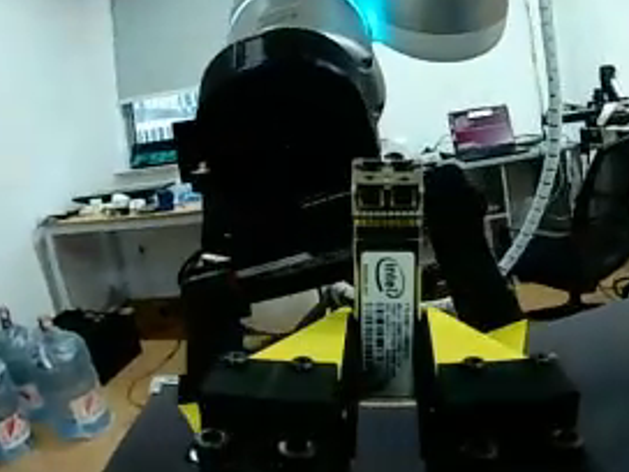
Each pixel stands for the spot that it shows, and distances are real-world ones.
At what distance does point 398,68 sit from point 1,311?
8.580 feet

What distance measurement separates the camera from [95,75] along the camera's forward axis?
300.9 centimetres

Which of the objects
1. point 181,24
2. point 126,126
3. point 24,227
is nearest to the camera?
point 24,227

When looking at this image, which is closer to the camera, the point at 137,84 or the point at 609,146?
the point at 609,146

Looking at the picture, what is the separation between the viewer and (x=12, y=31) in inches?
86.28

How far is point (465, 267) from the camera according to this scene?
0.598 ft

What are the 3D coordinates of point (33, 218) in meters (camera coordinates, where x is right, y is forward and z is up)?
(-1.607, 2.460, 0.012)

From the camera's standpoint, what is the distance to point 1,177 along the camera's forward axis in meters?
2.20

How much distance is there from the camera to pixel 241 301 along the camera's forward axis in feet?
0.70

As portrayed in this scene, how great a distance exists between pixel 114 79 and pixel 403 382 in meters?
3.55

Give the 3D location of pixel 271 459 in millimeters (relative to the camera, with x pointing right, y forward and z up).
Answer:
(-8, 78, -39)

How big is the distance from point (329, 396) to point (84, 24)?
3510 mm

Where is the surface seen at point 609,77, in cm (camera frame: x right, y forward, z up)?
(135.8, 186.1, 68.6)

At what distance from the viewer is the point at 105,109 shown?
313.0cm

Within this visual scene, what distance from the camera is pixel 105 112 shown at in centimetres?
313.4

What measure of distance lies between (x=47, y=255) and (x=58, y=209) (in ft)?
1.00

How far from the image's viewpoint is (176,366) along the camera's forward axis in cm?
236.1

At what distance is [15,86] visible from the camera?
227.0cm

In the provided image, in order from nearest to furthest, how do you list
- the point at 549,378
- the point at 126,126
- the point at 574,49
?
the point at 549,378 → the point at 574,49 → the point at 126,126

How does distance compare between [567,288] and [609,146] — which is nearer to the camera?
[609,146]

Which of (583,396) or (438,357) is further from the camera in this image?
(583,396)

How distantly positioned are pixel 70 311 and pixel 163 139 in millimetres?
1364

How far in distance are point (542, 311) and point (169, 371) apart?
1782 mm
